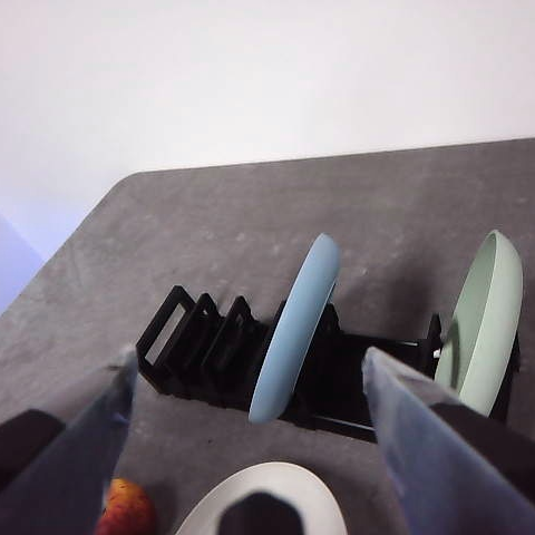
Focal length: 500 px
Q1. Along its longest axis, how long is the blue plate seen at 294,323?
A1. 0.181 meters

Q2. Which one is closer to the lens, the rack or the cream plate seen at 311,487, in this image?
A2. The cream plate

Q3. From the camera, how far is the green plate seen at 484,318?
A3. 0.324 meters

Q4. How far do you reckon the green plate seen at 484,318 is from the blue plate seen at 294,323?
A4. 0.139 meters

